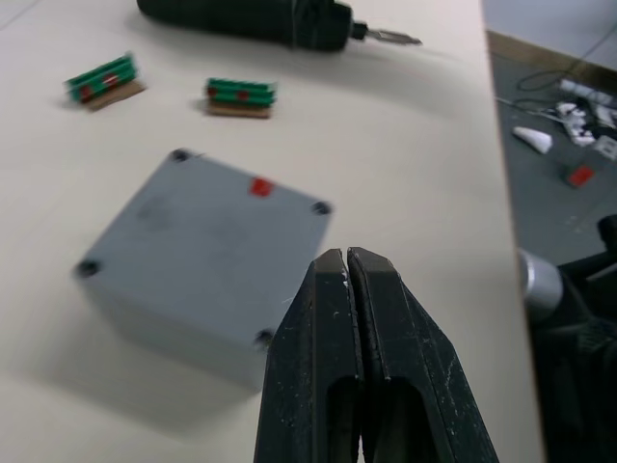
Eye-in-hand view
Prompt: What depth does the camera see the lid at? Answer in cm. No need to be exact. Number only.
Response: 13

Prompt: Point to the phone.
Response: Phone not found.

